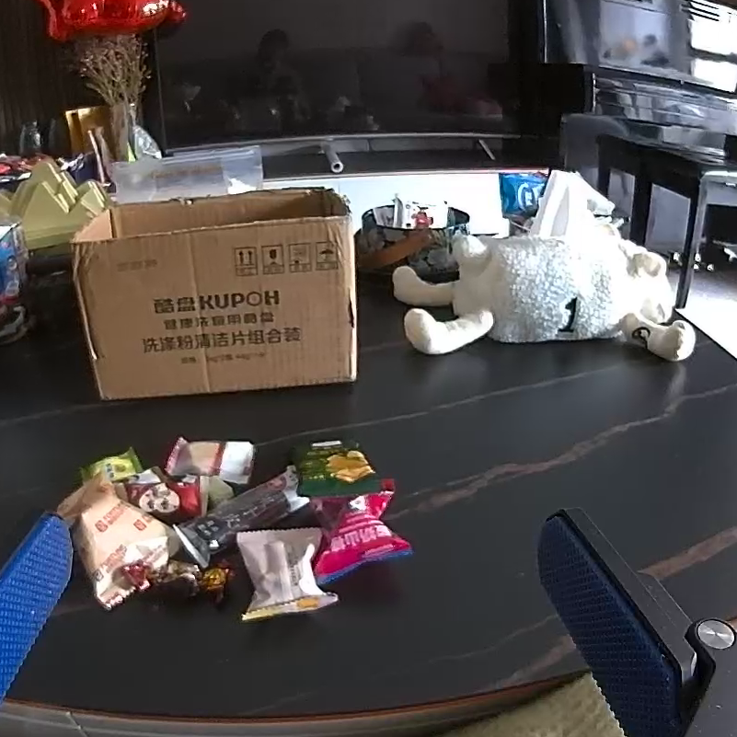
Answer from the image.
### Sorting objects by depth in ascending order, with depth measured from the camera, which comes last, the white plush toy or the pink packet at [354, 541]?
the white plush toy

### If depth keying removed only the more distant of the pink packet at [354, 541] and the white plush toy, would the white plush toy stay in the picture?
no

### A robot computes the horizontal offset from the white plush toy to the pink packet at [354, 541] in image pixels, with x increasing rightward. Is that offset positive or negative?
negative

### Placing cropped thumbnails of the white plush toy and the pink packet at [354, 541] side by side in their original left-to-right order, which would be at the right end, the white plush toy or the pink packet at [354, 541]?
the white plush toy

